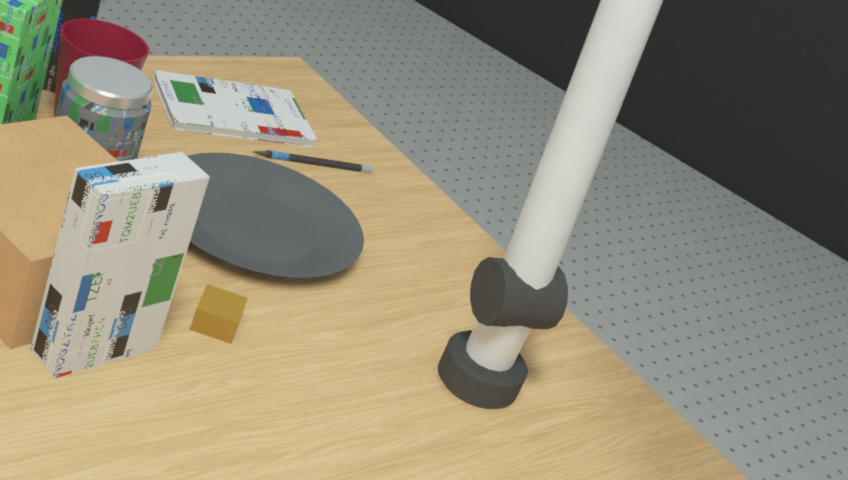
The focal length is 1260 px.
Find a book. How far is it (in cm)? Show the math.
Pixel: (232, 109)
Edges: (161, 99), (306, 120)
Span in the image = √((306 − 161)² + (120 − 99)²) = 147 px
Actual span ≈ 17.5 cm
Depth = focal length × actual span / span in the image = 1260 × 17.5 / 147 = 150.0 cm
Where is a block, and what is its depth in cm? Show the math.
Pixel: (218, 313)
Edges: (210, 336), (226, 290)
Span in the image = √((226 − 210)² + (336 − 290)²) = 49 px
Actual span ≈ 4.5 cm
Depth = focal length × actual span / span in the image = 1260 × 4.5 / 49 = 115.7 cm
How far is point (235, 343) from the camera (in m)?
1.10
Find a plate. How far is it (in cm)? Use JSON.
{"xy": [273, 218], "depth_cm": 128.9}
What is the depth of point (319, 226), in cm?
130.3
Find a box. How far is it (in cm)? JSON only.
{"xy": [117, 261], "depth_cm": 95.2}
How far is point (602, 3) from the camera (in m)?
1.01
